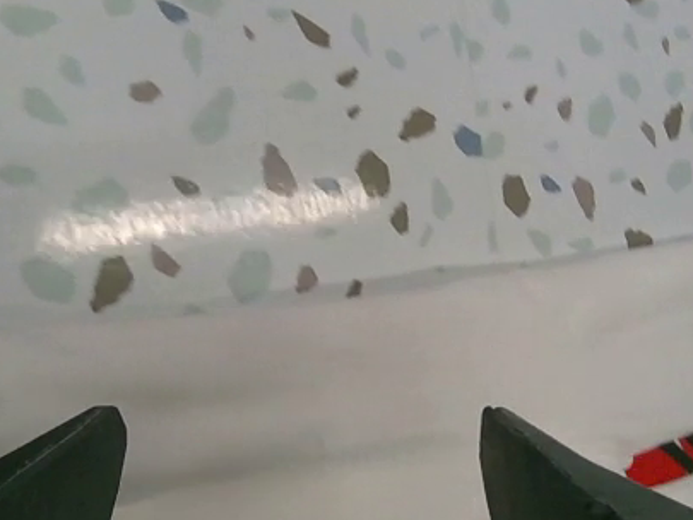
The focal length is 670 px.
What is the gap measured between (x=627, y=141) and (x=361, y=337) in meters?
0.17

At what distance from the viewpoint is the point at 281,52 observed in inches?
10.27

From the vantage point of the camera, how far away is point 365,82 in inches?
10.82

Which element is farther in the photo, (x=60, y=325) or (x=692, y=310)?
(x=692, y=310)

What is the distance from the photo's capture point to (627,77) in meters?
0.34

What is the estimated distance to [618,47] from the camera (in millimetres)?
335

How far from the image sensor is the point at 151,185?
23.6cm

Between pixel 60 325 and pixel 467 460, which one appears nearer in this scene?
pixel 60 325

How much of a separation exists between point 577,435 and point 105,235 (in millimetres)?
221

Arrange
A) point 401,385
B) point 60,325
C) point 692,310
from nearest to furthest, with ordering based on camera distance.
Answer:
point 60,325
point 401,385
point 692,310

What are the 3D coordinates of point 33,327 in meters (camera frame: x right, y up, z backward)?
(-0.103, -0.022, -0.216)

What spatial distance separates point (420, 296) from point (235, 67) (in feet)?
0.38

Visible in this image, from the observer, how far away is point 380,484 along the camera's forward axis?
0.851 feet

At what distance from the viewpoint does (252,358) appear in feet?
0.80

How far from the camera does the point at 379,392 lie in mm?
264

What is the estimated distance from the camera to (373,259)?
26.9 cm

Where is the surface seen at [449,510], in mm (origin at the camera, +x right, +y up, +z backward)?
(43, -104, -270)

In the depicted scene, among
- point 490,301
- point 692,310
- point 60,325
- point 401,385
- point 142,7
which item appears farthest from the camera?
point 692,310

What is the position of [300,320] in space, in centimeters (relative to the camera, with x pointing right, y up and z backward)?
(-1.8, -2.3, -25.4)

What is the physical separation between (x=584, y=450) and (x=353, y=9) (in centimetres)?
21.8

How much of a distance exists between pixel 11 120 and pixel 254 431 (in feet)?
0.44

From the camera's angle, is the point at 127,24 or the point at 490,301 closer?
the point at 127,24

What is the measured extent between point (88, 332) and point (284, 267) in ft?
0.24
